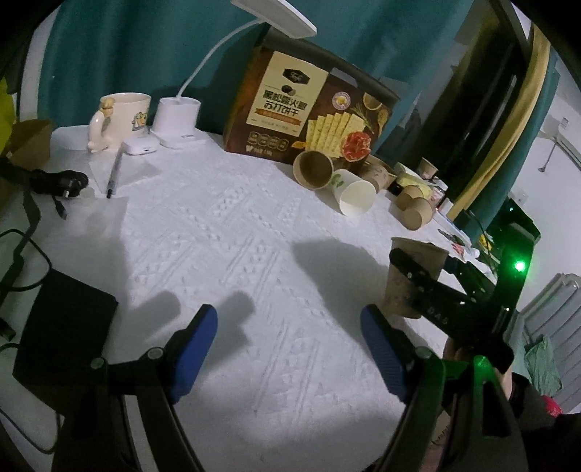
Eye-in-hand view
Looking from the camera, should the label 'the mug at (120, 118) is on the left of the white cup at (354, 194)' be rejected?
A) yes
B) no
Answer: B) no
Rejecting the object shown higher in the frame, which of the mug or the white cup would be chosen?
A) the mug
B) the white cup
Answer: B) the white cup
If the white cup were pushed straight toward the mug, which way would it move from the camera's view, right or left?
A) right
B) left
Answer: B) left
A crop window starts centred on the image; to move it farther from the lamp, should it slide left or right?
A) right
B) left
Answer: A) right
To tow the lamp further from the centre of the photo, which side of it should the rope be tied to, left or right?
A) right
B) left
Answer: B) left
